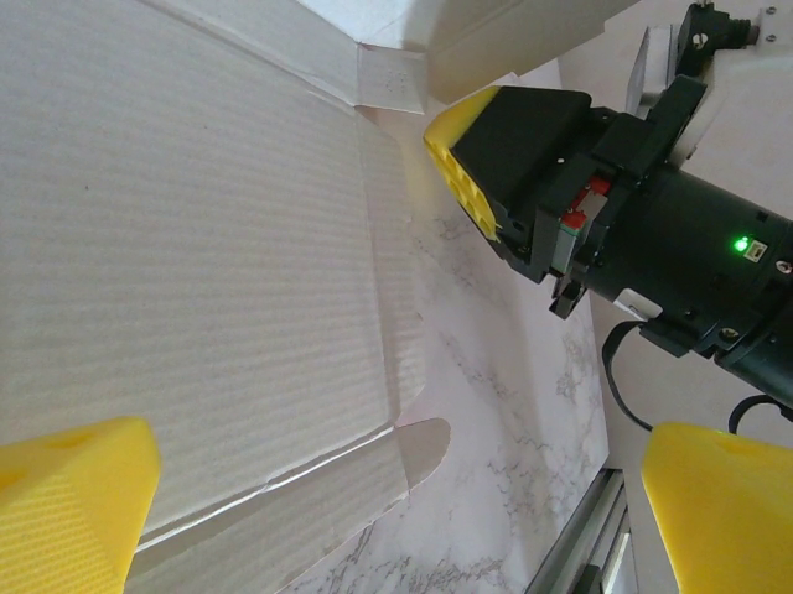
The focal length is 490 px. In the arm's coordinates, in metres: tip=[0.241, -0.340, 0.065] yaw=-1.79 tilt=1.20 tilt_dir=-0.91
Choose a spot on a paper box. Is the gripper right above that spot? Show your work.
Paper box: pixel (205, 254)
Where the gripper would land: (213, 440)
Gap right in the image ≈ -0.010 m
Gap up in the image ≈ 0.048 m
Image right, in the arm's axes = (cos(yaw), sin(yaw)) = (cos(-1.79), sin(-1.79)) = (-0.217, -0.976)
Image up, in the arm's axes = (-sin(yaw), cos(yaw)) = (0.976, -0.217)
Move = gap right × image right + gap up × image up = -0.010 × (-0.217, -0.976) + 0.048 × (0.976, -0.217) = (0.049, -0.001) m
Target = tip + move = (0.241, -0.340) + (0.049, -0.001) = (0.290, -0.341) m
Distance to move = √(0.049² + (-0.001)²) = 0.049 m
Lined up (within 0.02 m)? 0.049 ≥ 0.02, so no
